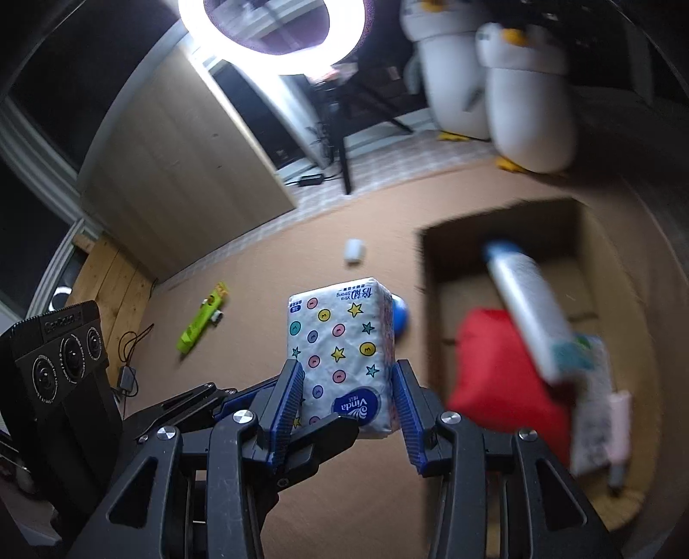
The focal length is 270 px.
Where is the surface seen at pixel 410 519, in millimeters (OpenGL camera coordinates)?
(56, -192, -166)

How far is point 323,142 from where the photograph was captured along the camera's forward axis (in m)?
0.436

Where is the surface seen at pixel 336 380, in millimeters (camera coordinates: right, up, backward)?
(-4, -36, -111)

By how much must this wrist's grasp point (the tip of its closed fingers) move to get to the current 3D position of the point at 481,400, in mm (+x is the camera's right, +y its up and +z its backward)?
(85, -28, -16)

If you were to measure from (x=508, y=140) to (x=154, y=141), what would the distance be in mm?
615

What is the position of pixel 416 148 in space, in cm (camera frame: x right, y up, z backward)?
(12.5, 26.5, -40.5)

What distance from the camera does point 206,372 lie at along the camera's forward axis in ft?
1.264

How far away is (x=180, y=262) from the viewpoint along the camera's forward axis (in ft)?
2.064

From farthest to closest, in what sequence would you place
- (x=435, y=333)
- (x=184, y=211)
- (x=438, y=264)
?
(x=184, y=211) → (x=438, y=264) → (x=435, y=333)

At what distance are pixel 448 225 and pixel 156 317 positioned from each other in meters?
0.741

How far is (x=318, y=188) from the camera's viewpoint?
0.484m

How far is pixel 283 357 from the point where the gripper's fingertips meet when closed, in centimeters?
21.1

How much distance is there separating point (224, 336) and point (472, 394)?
37.7 centimetres

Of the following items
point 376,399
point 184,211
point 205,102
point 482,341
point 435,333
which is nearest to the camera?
point 376,399

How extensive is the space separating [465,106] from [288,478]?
0.405 m

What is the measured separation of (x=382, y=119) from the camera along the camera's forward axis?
0.458 meters

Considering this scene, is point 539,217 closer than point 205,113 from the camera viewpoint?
Yes

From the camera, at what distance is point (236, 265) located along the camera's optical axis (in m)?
0.490

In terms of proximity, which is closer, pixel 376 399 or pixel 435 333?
pixel 376 399

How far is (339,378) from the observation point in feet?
0.365

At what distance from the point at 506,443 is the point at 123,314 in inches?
36.83

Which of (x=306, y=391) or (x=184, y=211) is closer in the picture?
(x=306, y=391)

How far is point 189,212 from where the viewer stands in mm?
501

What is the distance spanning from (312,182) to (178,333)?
1.408 feet

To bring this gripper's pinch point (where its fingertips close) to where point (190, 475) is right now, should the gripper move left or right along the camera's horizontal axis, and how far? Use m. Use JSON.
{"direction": "left", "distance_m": 0.050}

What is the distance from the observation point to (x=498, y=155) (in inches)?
12.12

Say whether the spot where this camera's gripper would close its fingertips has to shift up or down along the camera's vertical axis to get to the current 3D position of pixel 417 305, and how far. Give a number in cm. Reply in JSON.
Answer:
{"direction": "up", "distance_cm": 2.9}
